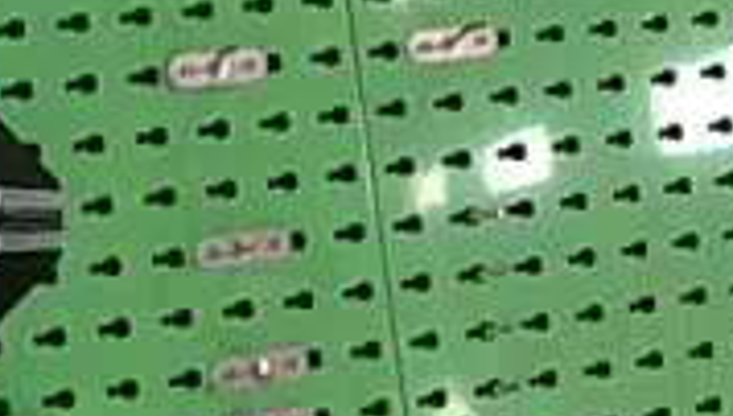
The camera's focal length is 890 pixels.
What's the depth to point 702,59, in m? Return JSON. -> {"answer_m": 0.794}
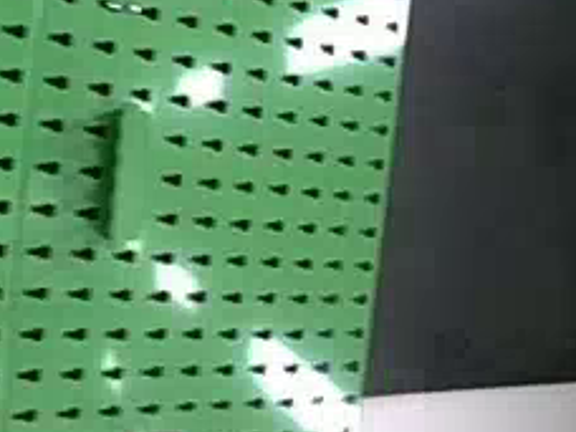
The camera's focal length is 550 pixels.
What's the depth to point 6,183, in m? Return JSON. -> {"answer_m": 0.590}
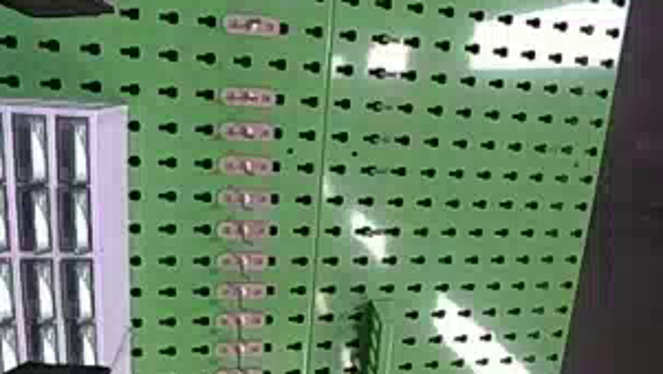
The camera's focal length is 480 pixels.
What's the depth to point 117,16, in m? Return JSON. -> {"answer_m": 0.632}
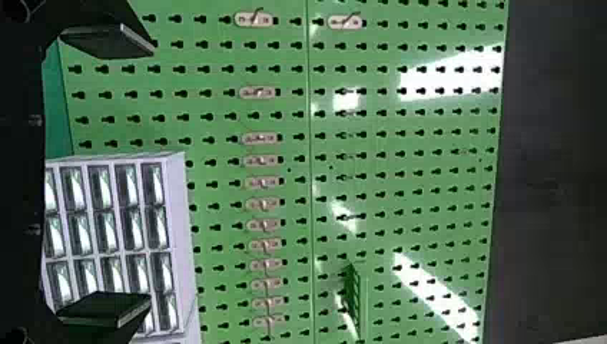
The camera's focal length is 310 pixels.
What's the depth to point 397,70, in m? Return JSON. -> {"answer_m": 0.718}
